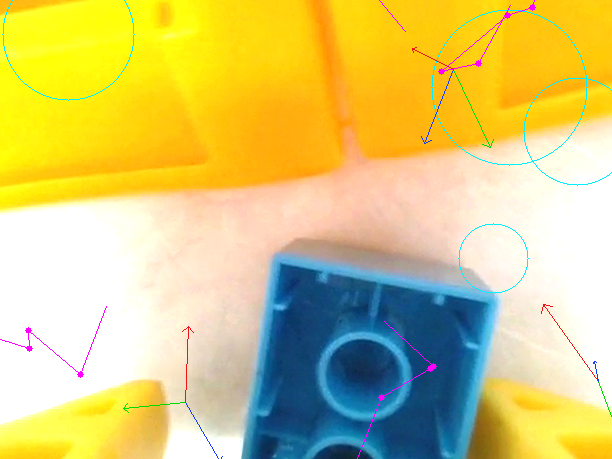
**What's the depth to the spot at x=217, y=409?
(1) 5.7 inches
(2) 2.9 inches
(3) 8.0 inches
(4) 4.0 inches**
(4)

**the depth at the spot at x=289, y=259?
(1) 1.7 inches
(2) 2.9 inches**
(2)

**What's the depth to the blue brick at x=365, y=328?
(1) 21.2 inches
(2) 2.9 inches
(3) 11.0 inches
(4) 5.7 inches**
(2)

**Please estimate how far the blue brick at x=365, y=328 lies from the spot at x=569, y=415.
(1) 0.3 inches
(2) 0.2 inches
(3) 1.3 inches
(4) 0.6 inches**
(3)

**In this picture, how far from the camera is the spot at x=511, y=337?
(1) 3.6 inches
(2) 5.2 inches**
(1)

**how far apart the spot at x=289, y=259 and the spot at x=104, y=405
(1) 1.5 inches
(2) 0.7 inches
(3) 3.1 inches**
(1)

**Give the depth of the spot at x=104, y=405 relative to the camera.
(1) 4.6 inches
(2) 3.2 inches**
(2)

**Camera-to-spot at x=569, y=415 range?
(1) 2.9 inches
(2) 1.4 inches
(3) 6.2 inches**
(1)

